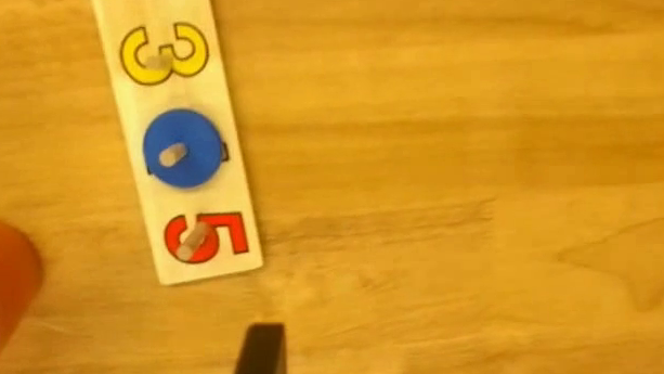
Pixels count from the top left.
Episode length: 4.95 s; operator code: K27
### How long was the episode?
The episode was 4.95 s long.

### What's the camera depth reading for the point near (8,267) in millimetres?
approximately 351 millimeters

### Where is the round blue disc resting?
The blue disc is on a peg of the pale number board, between the yellow 3 and the red 5.

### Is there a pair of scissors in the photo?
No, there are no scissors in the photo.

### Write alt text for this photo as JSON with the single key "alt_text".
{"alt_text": "A pale wooden number board with pegs, a yellow 3, a red 5 and a blue disc, lying on a wood-grain surface."}

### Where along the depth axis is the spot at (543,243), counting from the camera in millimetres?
approximately 410 millimeters

